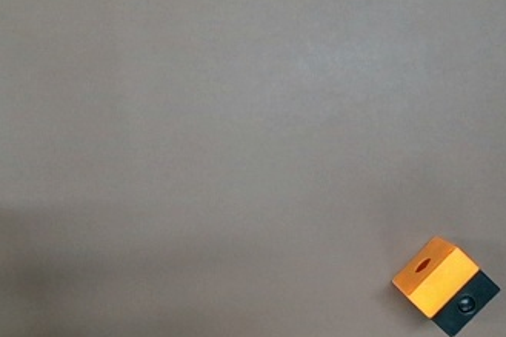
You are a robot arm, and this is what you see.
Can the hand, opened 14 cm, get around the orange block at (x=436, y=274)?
Yes

